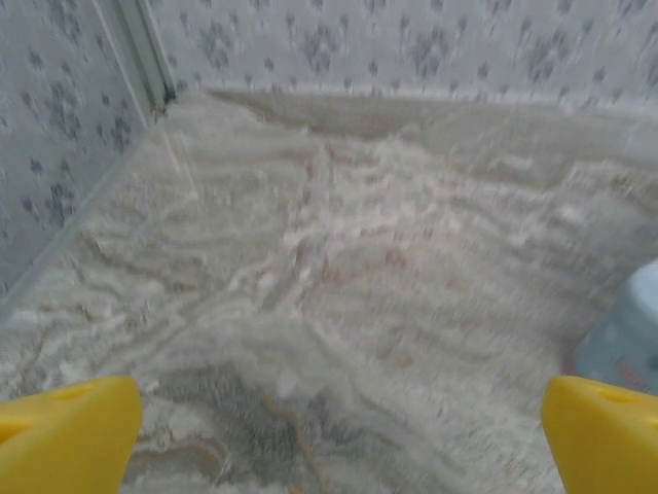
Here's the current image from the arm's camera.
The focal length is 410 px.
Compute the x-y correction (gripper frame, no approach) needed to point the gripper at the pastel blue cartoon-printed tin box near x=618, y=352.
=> The alignment correction needed for the pastel blue cartoon-printed tin box near x=618, y=352 in the gripper's frame is 4.8 inches to the right and 1.8 inches down.
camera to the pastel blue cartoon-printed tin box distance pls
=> The camera is 6.9 inches from the pastel blue cartoon-printed tin box.
